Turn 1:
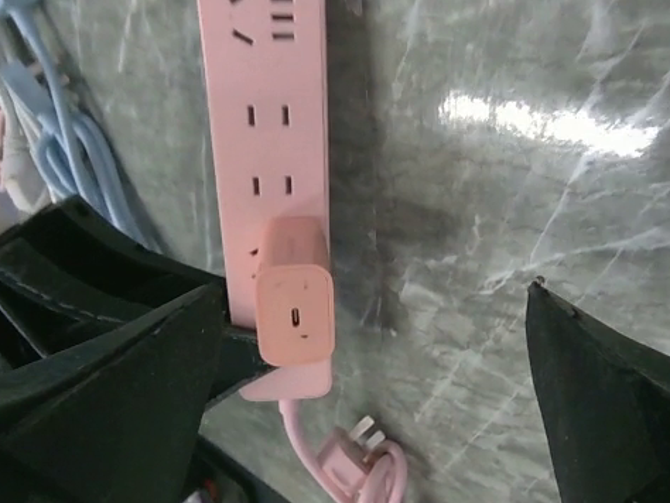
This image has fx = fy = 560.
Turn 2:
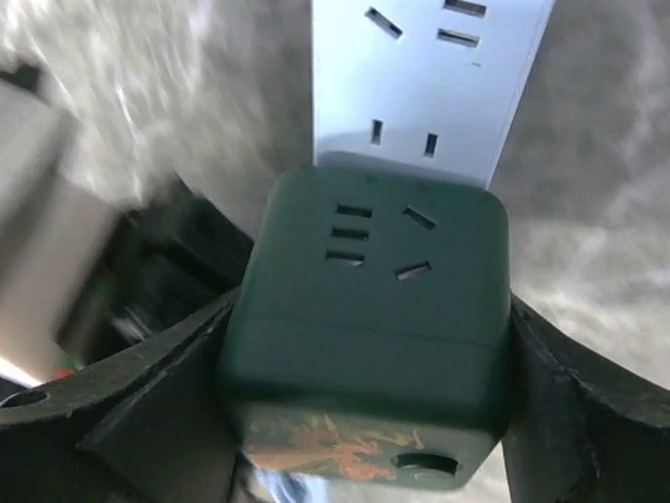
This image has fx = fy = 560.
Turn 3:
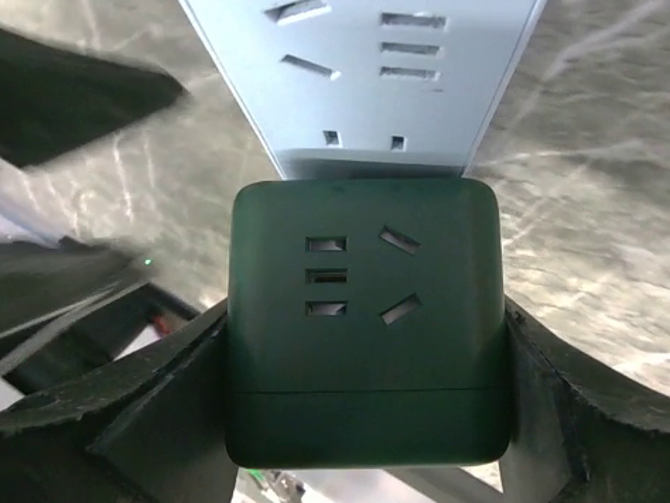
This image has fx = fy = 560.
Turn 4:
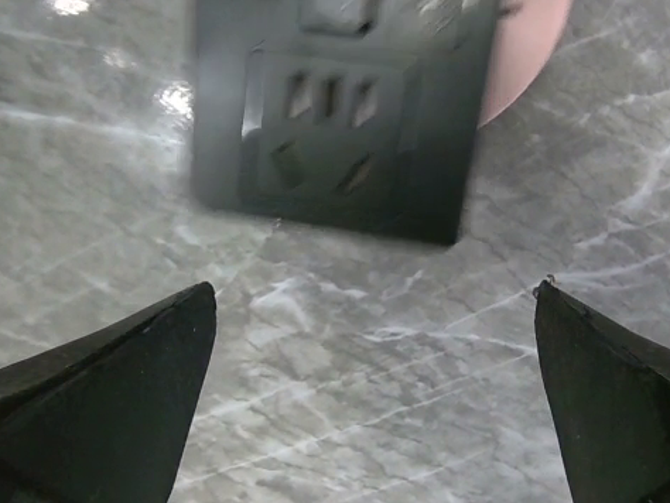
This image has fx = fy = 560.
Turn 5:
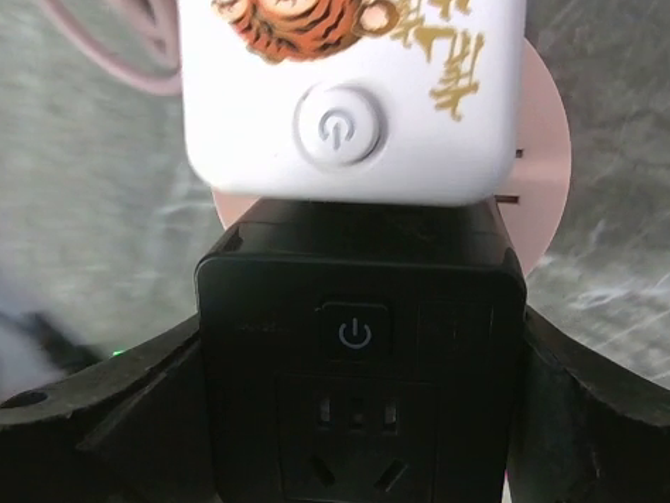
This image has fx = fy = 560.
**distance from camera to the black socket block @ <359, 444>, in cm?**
Maybe 10.6 cm.

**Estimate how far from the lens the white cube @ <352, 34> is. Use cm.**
It's about 8.5 cm away.

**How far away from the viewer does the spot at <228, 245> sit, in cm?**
It's roughly 10.4 cm from the lens.

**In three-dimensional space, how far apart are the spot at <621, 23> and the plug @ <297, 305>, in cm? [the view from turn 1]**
My estimate is 13.8 cm.

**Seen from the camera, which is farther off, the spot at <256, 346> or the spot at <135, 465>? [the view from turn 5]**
That's the spot at <256, 346>.

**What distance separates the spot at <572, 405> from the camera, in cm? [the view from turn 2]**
The depth is 7.6 cm.

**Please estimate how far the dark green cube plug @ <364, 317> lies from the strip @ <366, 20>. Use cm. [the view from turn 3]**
I get 5.8 cm.

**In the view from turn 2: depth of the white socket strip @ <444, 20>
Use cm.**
Somewhere near 9.2 cm.

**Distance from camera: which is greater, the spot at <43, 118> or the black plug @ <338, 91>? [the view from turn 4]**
The farther one is the spot at <43, 118>.

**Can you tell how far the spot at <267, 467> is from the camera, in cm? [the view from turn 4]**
The depth is 25.8 cm.

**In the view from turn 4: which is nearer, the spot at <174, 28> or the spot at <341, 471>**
It's the spot at <174, 28>.

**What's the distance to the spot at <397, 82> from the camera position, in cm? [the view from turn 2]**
That's 10.4 cm.

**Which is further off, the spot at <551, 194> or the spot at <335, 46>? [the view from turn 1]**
The spot at <335, 46>.

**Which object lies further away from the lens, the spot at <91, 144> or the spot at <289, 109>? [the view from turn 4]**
That's the spot at <91, 144>.

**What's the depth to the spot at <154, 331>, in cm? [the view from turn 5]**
42.4 cm, roughly.

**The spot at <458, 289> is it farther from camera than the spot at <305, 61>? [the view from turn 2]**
No

